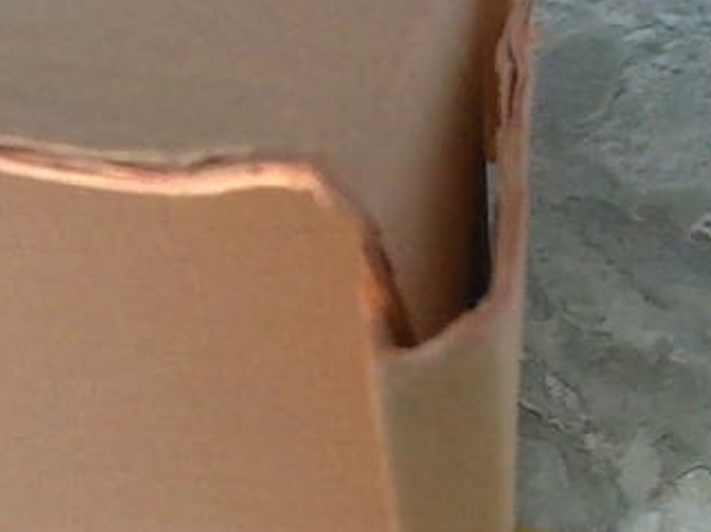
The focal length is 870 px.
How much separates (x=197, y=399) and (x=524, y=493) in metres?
0.046

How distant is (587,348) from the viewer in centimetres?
11.3

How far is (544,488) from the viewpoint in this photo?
0.118 metres

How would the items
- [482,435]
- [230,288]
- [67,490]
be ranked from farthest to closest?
[67,490]
[230,288]
[482,435]

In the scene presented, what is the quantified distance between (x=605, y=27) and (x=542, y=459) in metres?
0.058

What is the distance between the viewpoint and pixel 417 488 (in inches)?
1.89

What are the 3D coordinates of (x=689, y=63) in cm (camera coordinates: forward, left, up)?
(10.3, -4.1, 2.5)

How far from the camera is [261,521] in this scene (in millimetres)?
113

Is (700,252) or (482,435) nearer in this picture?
(482,435)

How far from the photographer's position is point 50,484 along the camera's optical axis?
11.8 cm

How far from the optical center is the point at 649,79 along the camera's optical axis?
0.105m

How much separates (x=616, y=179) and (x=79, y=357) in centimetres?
6.9

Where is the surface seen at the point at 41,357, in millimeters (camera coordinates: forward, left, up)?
(108, 37, -11)

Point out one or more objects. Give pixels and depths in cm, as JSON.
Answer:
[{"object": "paper box", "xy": [81, 390], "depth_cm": 10.9}]

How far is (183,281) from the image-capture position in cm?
9.7

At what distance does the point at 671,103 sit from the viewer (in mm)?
104
